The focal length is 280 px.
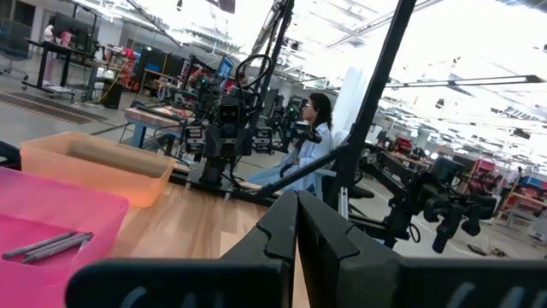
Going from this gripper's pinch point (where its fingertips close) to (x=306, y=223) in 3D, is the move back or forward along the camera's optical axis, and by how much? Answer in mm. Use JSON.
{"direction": "back", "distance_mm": 23}

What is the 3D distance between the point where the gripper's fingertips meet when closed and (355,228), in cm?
3.8

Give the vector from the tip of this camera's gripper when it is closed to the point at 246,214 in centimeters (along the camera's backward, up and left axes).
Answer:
(-57.8, -12.4, 8.2)

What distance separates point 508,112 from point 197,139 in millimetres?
5173

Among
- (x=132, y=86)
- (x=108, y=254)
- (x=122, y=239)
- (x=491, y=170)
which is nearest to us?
(x=108, y=254)

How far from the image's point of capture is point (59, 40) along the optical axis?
454.9cm

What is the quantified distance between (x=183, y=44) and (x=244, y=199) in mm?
4686

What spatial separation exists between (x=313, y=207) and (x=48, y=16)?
6259mm

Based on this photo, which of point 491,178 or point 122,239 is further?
point 491,178

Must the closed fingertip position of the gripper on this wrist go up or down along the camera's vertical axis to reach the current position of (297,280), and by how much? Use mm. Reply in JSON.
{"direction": "down", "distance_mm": 198}

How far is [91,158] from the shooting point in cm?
69.5

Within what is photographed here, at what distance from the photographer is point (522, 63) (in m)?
3.614

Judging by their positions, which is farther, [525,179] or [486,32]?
[525,179]

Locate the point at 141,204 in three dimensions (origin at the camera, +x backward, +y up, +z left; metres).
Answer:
(-0.560, -0.097, 0.273)

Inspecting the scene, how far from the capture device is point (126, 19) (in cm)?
480.0

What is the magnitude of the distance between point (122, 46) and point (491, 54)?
5856mm

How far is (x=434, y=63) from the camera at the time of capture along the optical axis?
4.395 metres

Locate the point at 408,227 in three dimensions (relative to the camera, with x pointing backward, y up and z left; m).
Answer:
(-0.908, -0.233, -0.437)

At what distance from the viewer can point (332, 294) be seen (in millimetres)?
66

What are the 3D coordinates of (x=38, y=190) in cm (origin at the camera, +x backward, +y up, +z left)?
(-41.2, -5.1, 35.8)

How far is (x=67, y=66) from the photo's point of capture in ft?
15.589

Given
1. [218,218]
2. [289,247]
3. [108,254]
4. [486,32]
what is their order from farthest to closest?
[486,32], [218,218], [108,254], [289,247]

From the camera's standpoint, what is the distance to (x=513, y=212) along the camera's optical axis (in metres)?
4.137

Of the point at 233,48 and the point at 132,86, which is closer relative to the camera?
the point at 233,48

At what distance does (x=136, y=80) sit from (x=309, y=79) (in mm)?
3108

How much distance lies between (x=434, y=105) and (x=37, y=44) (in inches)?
256.62

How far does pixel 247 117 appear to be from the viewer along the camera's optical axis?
2.178 feet
